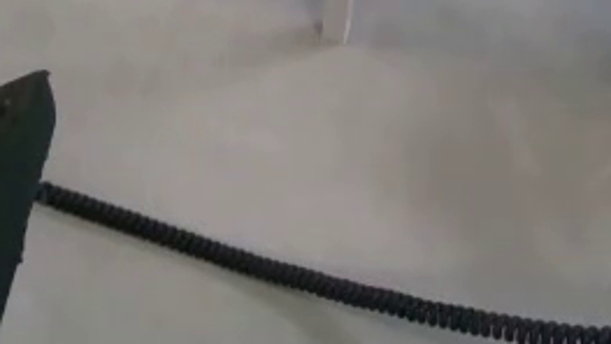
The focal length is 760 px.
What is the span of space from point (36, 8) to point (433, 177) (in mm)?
522

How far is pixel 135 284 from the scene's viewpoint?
2.604 feet

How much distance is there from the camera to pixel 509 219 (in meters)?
0.80

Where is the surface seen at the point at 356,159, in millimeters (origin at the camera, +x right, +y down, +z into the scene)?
(54, -15, 828)

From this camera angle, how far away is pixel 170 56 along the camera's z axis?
88.3 centimetres

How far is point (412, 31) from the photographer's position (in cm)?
87.3

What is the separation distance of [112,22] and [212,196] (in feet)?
0.85

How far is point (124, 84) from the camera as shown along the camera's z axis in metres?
0.87

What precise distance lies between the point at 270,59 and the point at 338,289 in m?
0.28

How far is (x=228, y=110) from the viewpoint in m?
0.85

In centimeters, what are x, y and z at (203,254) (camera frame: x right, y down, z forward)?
(-10.8, 8.5, 79.7)

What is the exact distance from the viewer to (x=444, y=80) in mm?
852

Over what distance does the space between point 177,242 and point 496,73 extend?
0.40 metres

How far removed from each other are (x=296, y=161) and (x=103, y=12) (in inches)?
12.17

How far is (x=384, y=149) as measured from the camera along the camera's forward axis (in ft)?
2.72

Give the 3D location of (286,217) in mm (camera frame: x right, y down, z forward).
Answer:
(-21, 47, 811)

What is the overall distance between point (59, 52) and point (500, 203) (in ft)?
1.76

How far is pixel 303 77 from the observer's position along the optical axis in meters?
0.86
